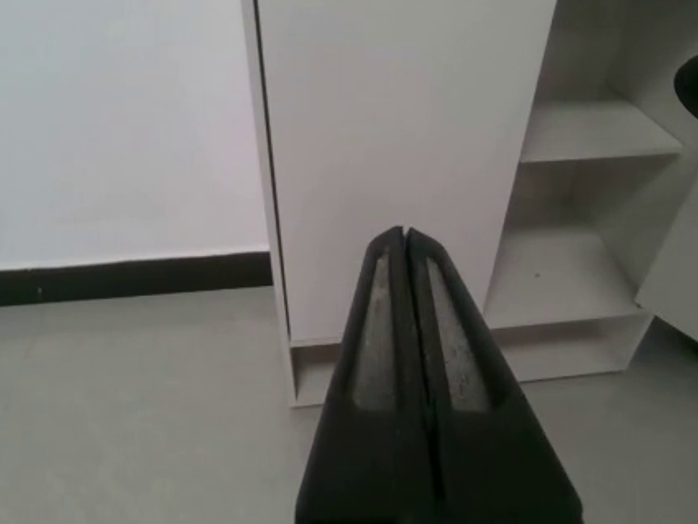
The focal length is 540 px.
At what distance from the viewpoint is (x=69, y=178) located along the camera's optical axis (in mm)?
601

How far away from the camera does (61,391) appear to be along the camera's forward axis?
60.4 cm

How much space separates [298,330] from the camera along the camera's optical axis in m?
0.501

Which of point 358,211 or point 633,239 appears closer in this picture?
point 358,211

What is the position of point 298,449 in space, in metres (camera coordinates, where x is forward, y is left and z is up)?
(0.559, 0.053, -0.196)

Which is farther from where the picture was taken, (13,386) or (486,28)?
(13,386)

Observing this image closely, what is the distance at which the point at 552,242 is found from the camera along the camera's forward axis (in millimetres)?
637

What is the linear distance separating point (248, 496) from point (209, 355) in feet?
0.593

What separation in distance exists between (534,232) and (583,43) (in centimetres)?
21.8

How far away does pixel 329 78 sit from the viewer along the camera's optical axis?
0.354m

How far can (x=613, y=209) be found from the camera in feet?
2.011

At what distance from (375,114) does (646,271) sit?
0.370 m

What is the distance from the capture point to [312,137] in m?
0.378

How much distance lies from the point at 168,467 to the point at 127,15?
44.6 cm

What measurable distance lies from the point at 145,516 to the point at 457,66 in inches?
19.05

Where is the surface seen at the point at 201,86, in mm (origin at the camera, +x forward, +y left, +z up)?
(561, 154, 183)

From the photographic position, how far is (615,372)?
633mm

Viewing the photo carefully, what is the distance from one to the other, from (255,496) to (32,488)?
22.1cm

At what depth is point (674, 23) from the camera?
502 mm

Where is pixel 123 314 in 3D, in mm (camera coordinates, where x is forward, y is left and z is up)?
(682, 285, -67)

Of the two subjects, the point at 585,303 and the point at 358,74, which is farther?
the point at 585,303
